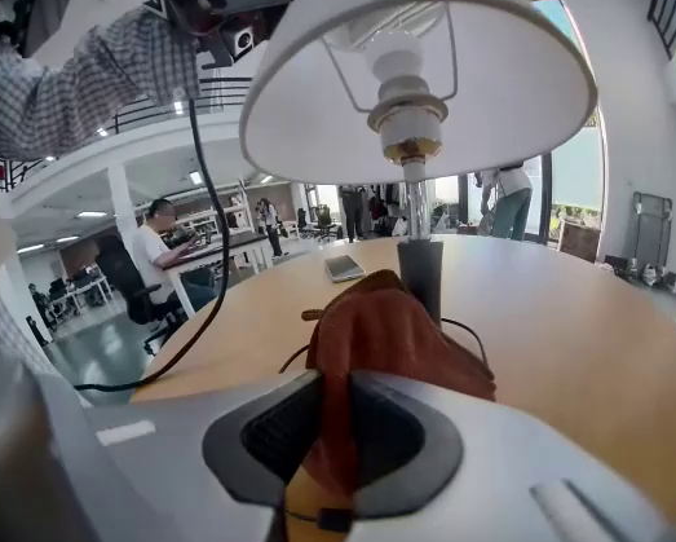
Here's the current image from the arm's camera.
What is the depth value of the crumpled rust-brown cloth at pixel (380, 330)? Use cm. 11.2 cm
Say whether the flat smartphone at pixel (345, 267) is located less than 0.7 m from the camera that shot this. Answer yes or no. yes
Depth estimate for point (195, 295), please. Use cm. 138.9 cm
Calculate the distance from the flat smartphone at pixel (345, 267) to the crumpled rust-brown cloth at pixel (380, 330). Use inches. 15.1 in
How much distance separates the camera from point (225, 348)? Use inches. 10.2 in
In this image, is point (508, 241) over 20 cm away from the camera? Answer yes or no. yes
